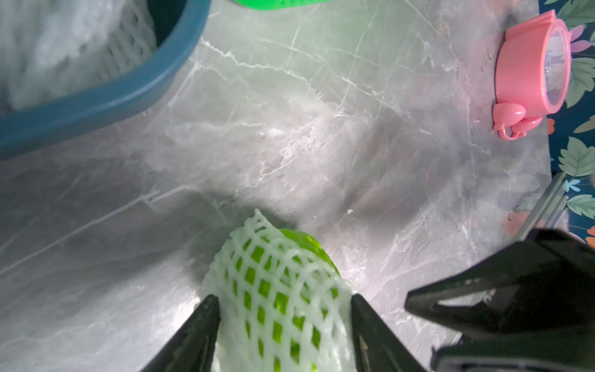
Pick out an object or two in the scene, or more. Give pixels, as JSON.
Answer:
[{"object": "round dark blue tub", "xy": [96, 101]}]

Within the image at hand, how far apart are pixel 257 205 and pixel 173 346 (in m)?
0.09

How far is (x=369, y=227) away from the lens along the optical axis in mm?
193

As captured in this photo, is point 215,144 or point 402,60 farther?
point 402,60

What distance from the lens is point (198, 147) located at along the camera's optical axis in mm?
124

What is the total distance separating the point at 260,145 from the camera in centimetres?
14.0

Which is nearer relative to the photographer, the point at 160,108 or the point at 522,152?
the point at 160,108

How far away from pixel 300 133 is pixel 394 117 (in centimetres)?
10.4

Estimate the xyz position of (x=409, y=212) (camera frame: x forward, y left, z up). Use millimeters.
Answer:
(218, -128, -25)

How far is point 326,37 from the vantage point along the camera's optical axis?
15.6 cm

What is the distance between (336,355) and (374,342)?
0.052 feet

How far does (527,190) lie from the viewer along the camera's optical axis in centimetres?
36.5

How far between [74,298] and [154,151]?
79mm

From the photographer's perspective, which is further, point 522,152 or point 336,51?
point 522,152

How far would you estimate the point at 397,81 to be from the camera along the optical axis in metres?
0.20

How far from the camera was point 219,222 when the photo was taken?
0.434ft

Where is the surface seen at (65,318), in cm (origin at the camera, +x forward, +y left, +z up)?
(10.3, 11.1, -6.1)

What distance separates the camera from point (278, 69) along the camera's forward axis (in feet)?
0.46
